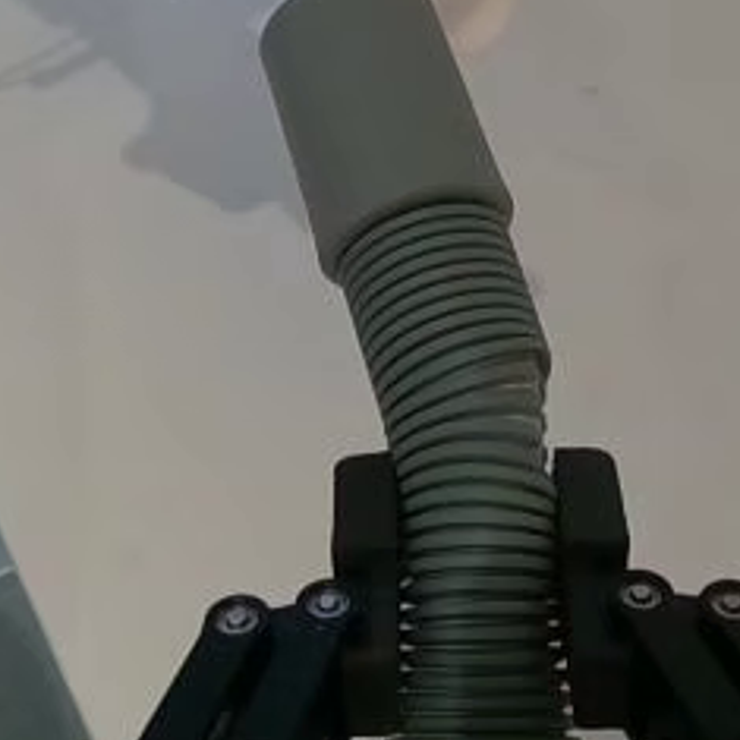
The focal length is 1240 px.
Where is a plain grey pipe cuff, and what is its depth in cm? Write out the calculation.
Location: (382, 130)
Edges: (287, 142), (464, 84)
Size in the image = sqrt((464 - 287)^2 + (142 - 84)^2) = 186 px
True size ≈ 2.8 cm
Distance from the camera = focal length * true size / size in the image = 1240 * 2.8 / 186 = 18.7 cm
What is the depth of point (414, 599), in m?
0.16
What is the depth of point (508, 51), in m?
0.50
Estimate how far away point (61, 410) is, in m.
0.35
